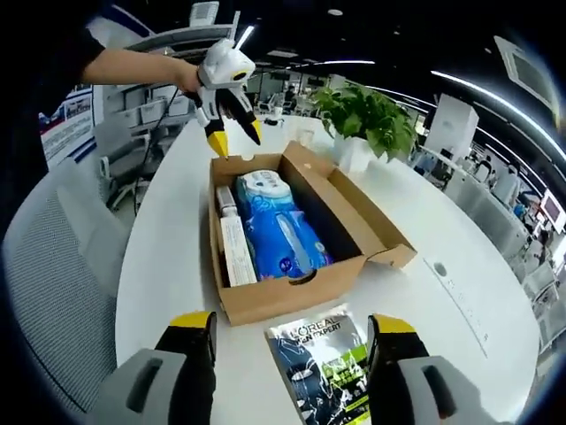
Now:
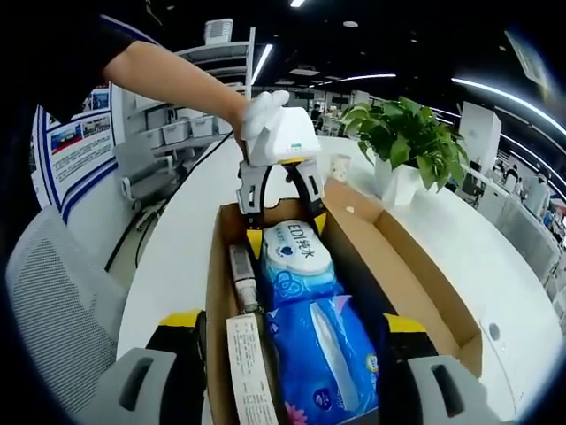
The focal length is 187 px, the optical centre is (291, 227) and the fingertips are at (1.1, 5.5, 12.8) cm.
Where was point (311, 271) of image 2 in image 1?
[276, 194]
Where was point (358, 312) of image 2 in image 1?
[309, 223]
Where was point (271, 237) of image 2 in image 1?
[248, 178]
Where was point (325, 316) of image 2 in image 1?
[287, 220]
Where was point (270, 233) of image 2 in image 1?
[247, 176]
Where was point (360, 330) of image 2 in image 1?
[311, 231]
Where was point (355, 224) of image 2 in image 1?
[310, 175]
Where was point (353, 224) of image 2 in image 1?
[309, 174]
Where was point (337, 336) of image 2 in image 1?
[295, 231]
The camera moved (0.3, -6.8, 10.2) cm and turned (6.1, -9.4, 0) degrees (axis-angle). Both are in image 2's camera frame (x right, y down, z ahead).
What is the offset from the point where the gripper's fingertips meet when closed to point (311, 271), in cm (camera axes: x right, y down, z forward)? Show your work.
Match in image 1: (276, 194)
Lens distortion: small
With the camera's turn undone = (276, 194) rotated by (-6.1, 9.4, 0) degrees = (307, 214)
Disparity in y = 214 − 271 = -57 px
Pixels from centre = 214 − 227 = -13 px
Depth = (focal length × move down − pixels from centre × move ahead) ÷ disparity = (187 × (-6.8) − (-13) × 10.2) ÷ (-57) = (-1271.6 − (-132.6)) ÷ (-57) = -1139 ÷ (-57) = 20.0 cm
Right of the camera = (x − centre x) × depth ÷ focal length = (311 − 291) × 20.0 ÷ 187 = 2.1 cm
Down from the camera = (y − centre y) × depth ÷ focal length = (271 − 227) × 20.0 ÷ 187 = 4.7 cm
Offset = (right, down, depth) − fingertips = (2.1, 4.7, 20.0) − (1.1, 5.5, 12.8) = (1.0, -0.8, 7.2) cm
Is that point where the fingertips would close? no
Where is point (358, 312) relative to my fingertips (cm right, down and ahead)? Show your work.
Match in image 1: (309, 223)
Lens distortion: too large to triangulate
Depth by eye ≈ 17.1 cm
Right of the camera ≈ 6.9 cm
Down from the camera ≈ 8.9 cm
Offset = (right, down, depth) − fingertips = (6.9, 8.9, 17.1) − (1.1, 5.5, 12.8) = (5.8, 3.4, 4.3) cm
Is that point where the fingertips would close? no
